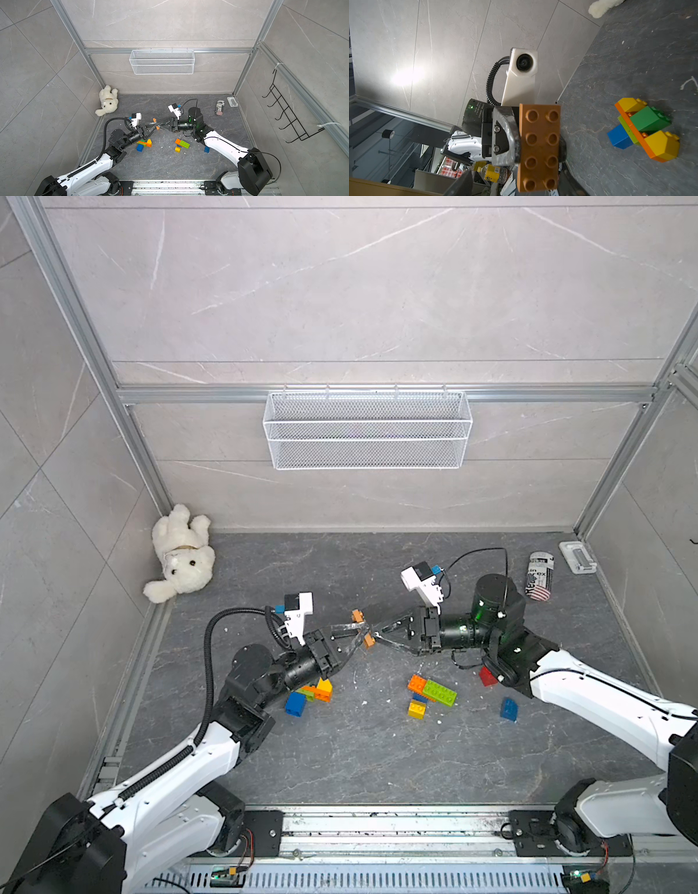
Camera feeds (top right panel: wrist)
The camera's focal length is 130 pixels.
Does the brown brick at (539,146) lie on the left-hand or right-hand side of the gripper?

right

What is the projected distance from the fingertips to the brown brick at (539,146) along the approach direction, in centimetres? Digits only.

1.3

